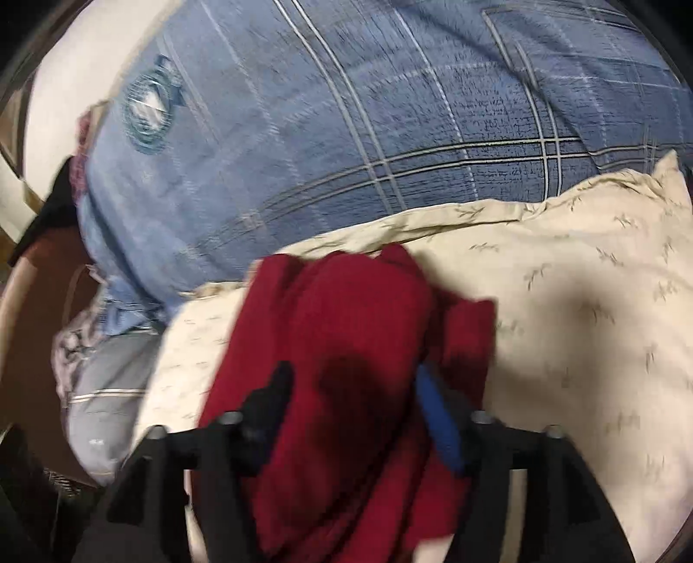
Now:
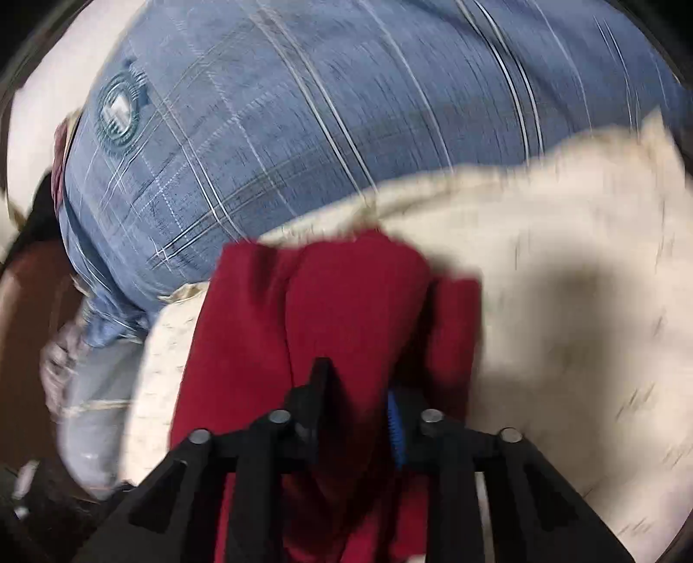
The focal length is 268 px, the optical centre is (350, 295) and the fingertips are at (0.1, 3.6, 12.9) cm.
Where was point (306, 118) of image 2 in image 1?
[343, 139]
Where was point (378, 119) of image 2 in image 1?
[414, 149]
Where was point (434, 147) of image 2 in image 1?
[463, 181]
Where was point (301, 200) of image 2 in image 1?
[334, 217]
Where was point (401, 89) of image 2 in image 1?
[437, 122]
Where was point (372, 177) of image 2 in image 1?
[405, 203]
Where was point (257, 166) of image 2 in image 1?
[292, 180]
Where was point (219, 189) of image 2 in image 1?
[252, 197]
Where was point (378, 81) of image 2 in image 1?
[416, 111]
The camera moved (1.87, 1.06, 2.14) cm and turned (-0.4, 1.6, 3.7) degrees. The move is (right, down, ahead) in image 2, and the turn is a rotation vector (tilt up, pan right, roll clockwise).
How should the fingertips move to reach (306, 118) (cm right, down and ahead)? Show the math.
Match in image 1: (343, 139)
Lens distortion: too large to triangulate
Depth ≈ 20.1 cm
Right of the camera ≈ -4.0 cm
Down from the camera ≈ -16.0 cm
From the fingertips = (right, down, depth) - fingertips = (-4.0, -16.0, 20.1) - (0.1, 3.6, 12.9) = (-4.1, -19.6, 7.2) cm
Between the fingers? no
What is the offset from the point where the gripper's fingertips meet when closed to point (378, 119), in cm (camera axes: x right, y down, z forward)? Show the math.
Match in image 1: (414, 149)
Lens distortion: too large to triangulate
Depth ≈ 19.0 cm
Right of the camera ≈ 2.4 cm
Down from the camera ≈ -14.9 cm
From the fingertips = (right, down, depth) - fingertips = (2.4, -14.9, 19.0) - (0.1, 3.6, 12.9) = (2.3, -18.5, 6.1) cm
Between the fingers? no
